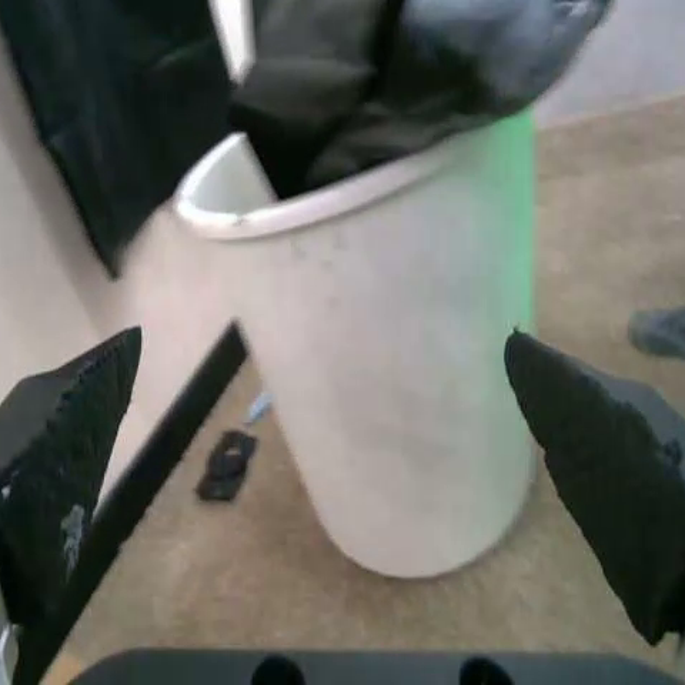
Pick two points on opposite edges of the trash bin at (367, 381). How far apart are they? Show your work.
Physical size ≈ 25.6 cm
Endpoints: (354, 178), (381, 572)
Size in pixels = √((381 − 354)² + (572 − 178)²) = 395 px
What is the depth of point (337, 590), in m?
0.401
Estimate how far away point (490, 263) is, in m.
0.274
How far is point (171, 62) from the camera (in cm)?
53.8
